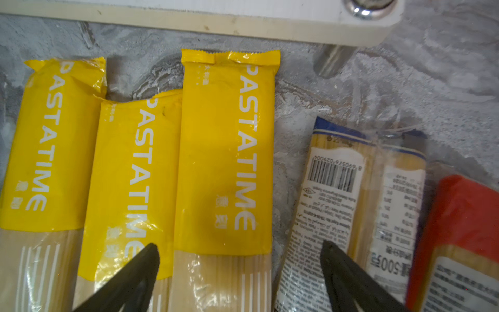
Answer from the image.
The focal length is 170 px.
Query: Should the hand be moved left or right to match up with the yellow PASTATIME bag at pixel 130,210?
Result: left
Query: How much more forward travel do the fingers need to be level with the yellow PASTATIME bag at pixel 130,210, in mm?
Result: 45 millimeters
